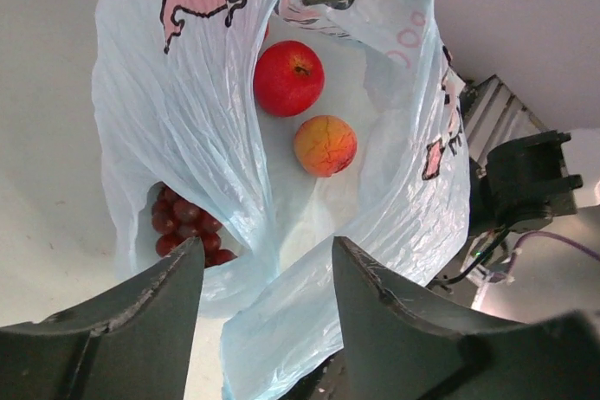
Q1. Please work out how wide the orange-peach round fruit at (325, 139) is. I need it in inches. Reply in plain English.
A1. The orange-peach round fruit at (325, 139) is approximately 2.5 inches in width.

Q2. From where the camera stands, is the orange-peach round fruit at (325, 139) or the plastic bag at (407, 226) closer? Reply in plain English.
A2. Of the orange-peach round fruit at (325, 139) and the plastic bag at (407, 226), the shallower in depth is the plastic bag.

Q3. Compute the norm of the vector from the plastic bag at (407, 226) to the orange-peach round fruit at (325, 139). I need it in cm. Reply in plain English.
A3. The estimated distance from the orange-peach round fruit at (325, 139) to the plastic bag at (407, 226) is 21.7 centimeters.

